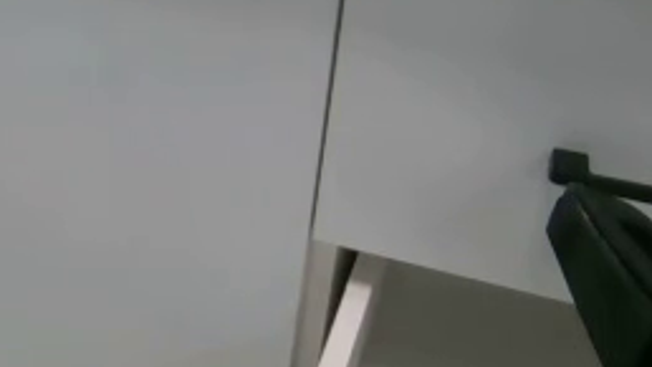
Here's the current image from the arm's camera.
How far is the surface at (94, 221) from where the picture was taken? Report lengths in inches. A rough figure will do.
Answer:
25in
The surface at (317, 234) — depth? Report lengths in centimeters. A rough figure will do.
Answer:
59cm
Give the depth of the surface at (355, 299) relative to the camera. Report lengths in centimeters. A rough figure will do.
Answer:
60cm
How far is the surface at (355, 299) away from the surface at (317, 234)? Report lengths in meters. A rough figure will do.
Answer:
0.06m
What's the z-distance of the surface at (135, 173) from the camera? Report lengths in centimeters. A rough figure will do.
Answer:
60cm
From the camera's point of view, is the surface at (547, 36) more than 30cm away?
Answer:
yes
